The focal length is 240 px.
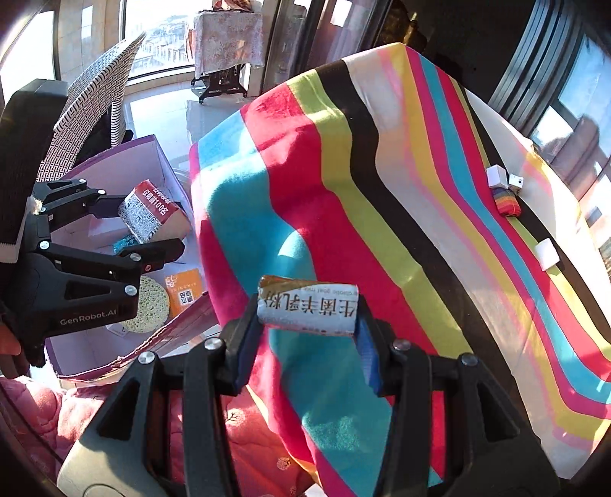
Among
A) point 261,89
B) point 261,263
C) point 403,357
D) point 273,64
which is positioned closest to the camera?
point 403,357

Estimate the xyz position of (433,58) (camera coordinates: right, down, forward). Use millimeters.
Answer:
(1736, -2518, 2205)

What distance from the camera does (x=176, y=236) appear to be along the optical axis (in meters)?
0.146

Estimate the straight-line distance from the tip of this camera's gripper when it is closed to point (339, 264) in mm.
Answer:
73

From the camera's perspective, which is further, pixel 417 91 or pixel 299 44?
pixel 299 44

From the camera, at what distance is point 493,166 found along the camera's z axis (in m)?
0.352

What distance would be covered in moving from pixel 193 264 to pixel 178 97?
195.3 cm

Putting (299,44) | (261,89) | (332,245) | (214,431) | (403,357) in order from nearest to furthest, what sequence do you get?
(214,431) → (403,357) → (332,245) → (299,44) → (261,89)

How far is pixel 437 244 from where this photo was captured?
0.245 metres

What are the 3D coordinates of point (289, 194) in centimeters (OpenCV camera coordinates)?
(-1.8, -4.2, 21.8)

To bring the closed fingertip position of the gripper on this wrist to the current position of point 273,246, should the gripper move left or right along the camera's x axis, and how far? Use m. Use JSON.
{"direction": "left", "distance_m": 0.029}

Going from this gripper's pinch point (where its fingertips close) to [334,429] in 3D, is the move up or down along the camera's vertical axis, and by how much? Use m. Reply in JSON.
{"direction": "down", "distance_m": 0.091}

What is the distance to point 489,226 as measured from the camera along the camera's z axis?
0.313 metres

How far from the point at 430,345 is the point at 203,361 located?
0.185 m

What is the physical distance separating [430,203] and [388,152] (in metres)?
0.090

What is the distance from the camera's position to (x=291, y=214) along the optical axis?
211 mm

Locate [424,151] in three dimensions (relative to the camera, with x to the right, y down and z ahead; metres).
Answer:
(0.180, -0.136, 0.315)

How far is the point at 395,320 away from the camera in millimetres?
178

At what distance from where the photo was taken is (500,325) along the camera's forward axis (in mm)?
200

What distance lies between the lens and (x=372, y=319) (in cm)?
9.1

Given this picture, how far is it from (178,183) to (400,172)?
0.290 metres

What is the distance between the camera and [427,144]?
0.317 m

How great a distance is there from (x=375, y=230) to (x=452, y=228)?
0.424ft

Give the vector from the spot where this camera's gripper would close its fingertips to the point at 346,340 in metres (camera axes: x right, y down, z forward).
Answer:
(0.027, 0.038, 0.030)

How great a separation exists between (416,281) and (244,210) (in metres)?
0.170

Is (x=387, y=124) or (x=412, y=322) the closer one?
(x=412, y=322)
